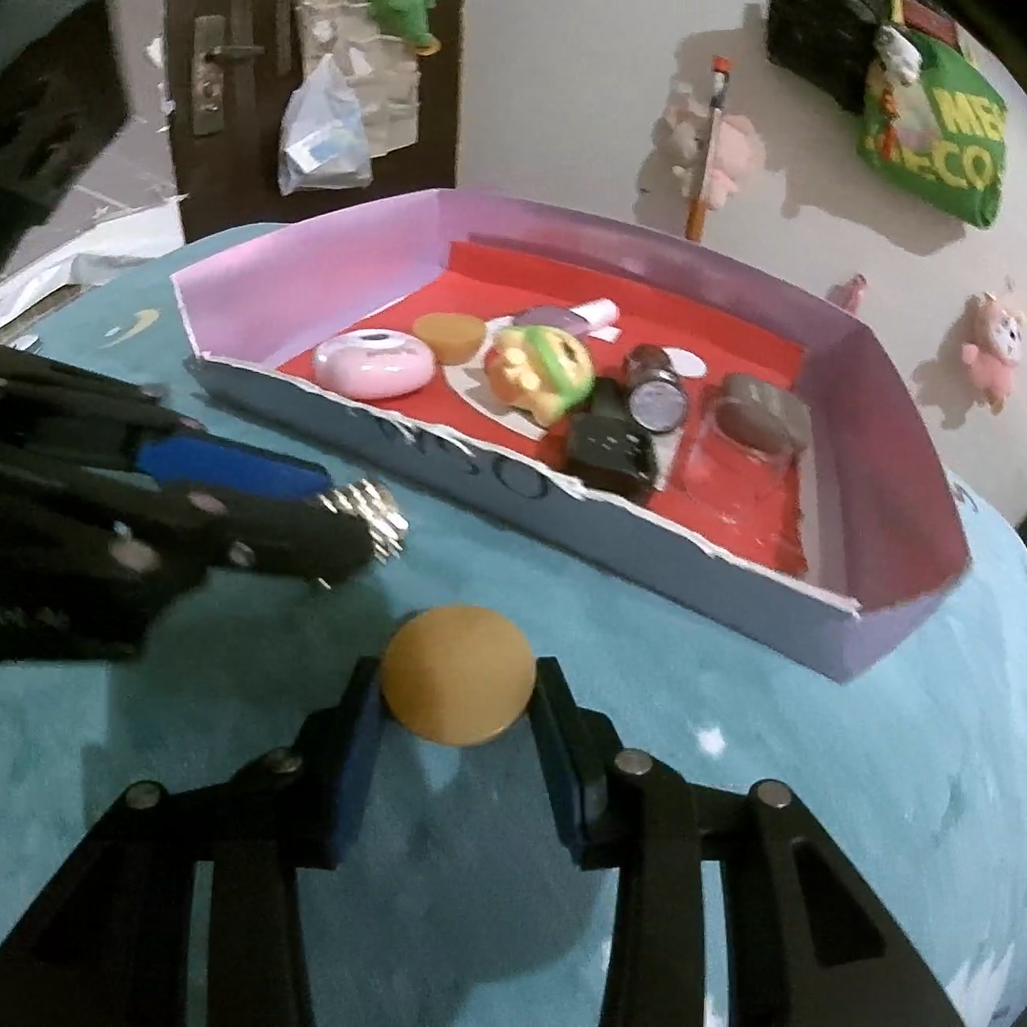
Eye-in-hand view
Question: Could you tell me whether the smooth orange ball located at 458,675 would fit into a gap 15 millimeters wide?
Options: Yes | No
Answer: No

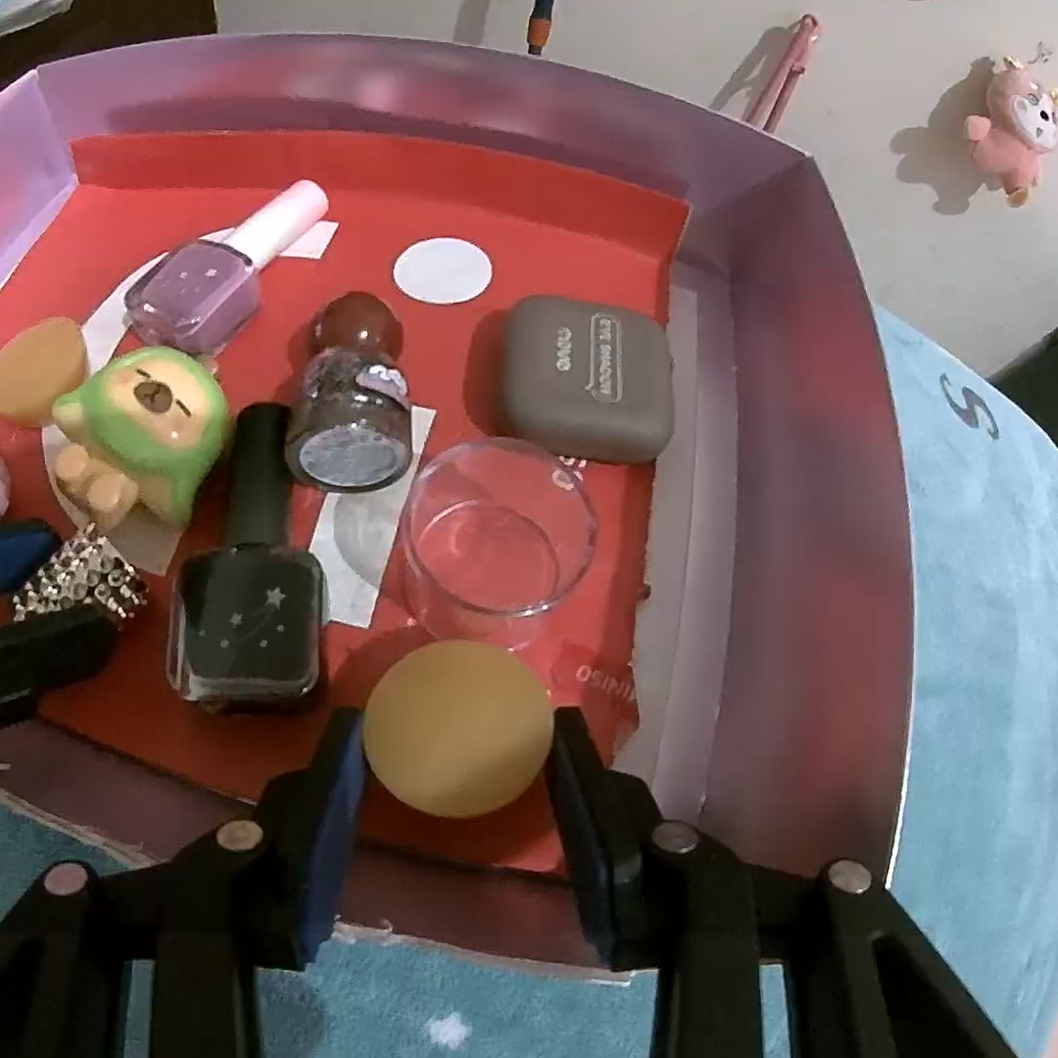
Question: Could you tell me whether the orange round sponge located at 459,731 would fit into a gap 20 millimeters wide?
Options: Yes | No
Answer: No

